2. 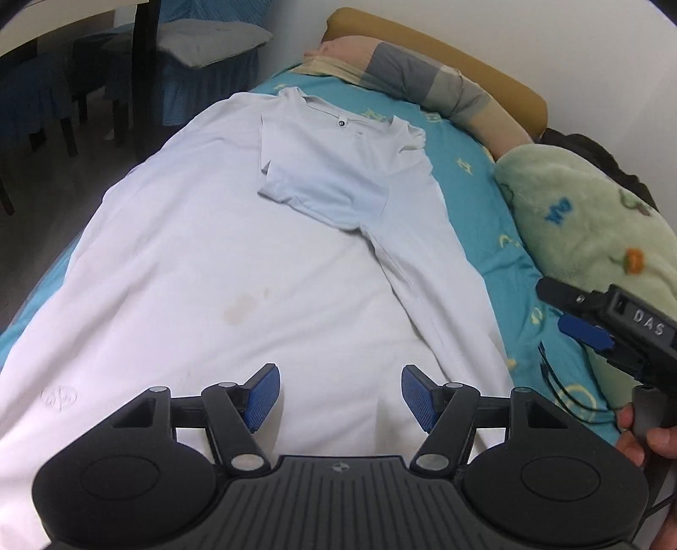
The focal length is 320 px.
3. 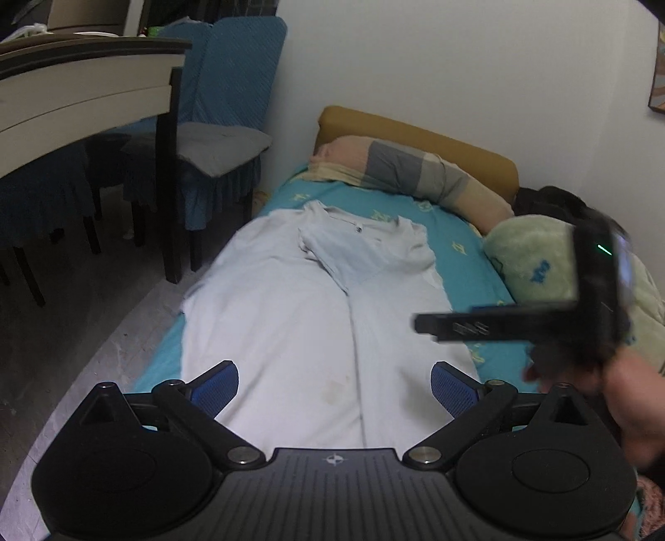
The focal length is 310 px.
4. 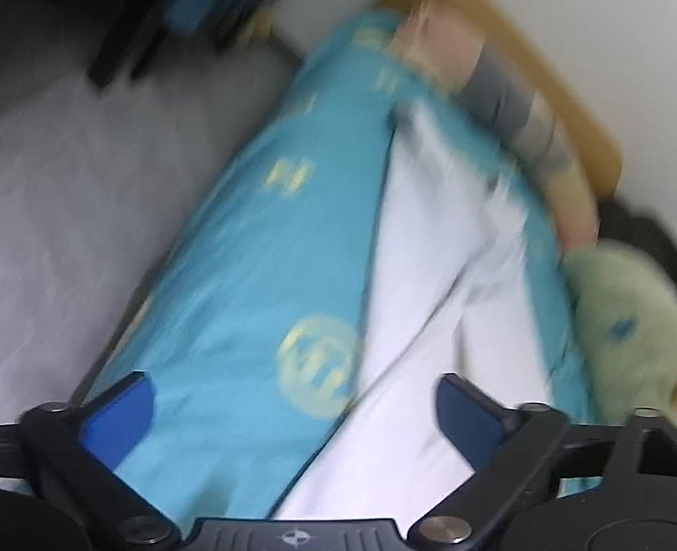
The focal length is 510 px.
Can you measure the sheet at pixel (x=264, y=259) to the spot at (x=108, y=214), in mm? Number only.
503
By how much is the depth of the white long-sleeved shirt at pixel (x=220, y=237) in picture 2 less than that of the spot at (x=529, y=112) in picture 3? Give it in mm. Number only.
681
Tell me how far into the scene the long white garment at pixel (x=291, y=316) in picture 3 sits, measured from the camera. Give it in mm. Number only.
396
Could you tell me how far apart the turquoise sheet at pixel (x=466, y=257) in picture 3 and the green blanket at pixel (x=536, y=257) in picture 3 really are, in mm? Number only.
171
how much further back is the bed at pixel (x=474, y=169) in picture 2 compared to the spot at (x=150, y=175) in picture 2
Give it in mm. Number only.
273
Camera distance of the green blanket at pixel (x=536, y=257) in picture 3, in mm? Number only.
533
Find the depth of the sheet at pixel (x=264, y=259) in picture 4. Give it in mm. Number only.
409
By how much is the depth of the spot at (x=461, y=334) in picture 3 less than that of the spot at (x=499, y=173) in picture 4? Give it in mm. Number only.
695
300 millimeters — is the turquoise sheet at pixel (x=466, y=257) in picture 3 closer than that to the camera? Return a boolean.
false
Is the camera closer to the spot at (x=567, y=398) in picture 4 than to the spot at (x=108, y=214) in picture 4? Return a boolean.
true
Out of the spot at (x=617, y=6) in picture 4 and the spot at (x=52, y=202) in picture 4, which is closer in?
spot at (x=52, y=202) in picture 4
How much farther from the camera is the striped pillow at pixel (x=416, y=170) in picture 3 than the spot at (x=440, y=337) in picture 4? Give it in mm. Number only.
350
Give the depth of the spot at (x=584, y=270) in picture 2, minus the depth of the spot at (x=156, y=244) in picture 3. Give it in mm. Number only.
-732
